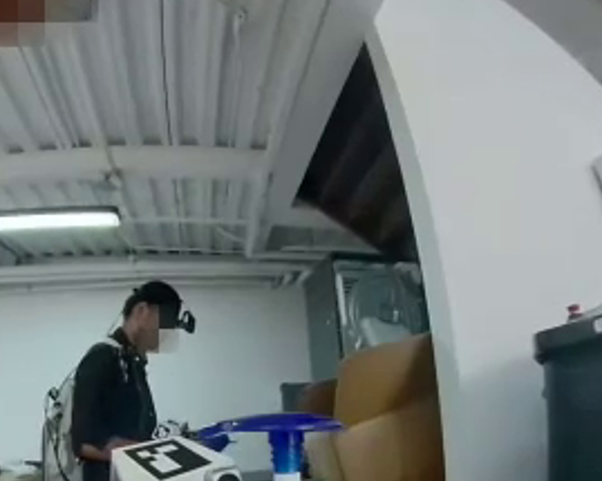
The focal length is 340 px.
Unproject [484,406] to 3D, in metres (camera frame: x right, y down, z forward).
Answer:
(0.459, 0.380, 0.703)

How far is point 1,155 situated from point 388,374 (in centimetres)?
268.9

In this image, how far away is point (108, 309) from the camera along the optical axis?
9.936 ft

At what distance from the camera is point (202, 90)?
188.9 centimetres

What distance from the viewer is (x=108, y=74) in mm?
1656

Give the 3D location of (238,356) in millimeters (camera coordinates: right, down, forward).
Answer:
(-634, 1146, 3206)

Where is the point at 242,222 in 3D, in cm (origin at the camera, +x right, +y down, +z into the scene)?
(-49.5, -16.1, 293.9)

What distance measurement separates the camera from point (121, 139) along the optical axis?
2.08 m

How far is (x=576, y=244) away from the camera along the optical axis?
1.08m

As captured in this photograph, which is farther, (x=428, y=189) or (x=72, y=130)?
(x=72, y=130)

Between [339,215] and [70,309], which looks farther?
[70,309]

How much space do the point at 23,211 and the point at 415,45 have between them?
7.915ft

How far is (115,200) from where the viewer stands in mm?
2556

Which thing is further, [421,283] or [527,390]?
[421,283]

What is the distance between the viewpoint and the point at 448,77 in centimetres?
127.3

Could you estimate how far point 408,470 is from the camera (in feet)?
2.61

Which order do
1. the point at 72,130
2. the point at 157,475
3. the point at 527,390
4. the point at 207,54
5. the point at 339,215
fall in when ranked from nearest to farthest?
the point at 157,475 → the point at 527,390 → the point at 207,54 → the point at 72,130 → the point at 339,215

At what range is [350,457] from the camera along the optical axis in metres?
0.80

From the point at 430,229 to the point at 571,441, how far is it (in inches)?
24.41

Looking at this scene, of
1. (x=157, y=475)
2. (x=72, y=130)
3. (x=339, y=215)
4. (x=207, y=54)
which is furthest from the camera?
(x=339, y=215)

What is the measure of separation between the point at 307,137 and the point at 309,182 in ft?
1.99

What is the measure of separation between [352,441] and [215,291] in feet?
9.34

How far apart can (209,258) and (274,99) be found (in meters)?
1.82
